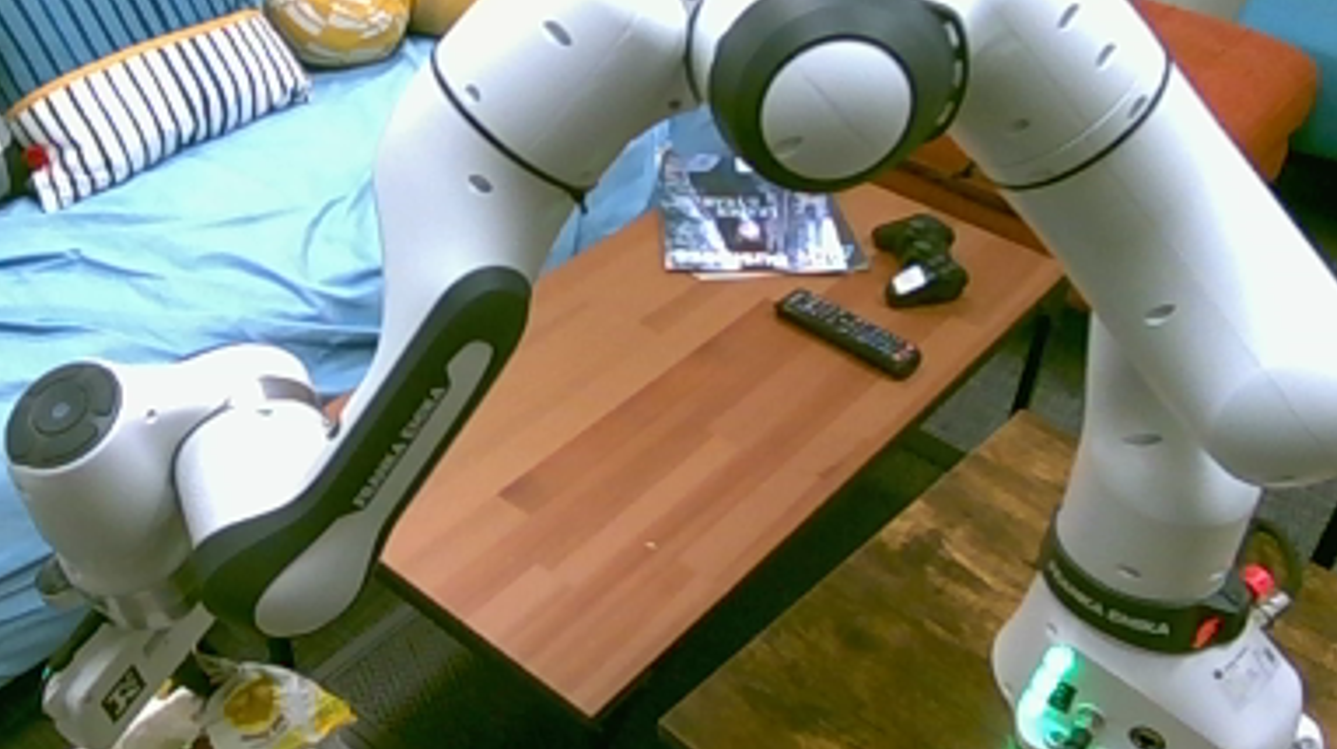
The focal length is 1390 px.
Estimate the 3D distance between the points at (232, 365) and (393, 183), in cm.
16.6
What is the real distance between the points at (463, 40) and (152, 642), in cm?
45.2
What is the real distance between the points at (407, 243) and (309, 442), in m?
0.144
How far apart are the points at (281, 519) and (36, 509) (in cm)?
14.4
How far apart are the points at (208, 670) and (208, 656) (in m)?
0.014
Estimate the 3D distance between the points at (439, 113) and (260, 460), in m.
0.218
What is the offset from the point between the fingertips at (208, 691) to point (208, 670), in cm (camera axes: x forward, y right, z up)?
-3.6, 0.8, 2.5
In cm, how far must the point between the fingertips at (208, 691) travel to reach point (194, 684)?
5.0
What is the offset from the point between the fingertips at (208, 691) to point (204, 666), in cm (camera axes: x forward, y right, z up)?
-4.2, 0.7, 2.9
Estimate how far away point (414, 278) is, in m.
0.711
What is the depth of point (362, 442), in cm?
72.0
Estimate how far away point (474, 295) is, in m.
0.703
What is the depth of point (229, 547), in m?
0.741
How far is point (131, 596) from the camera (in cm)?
82.9
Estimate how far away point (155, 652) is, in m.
0.900
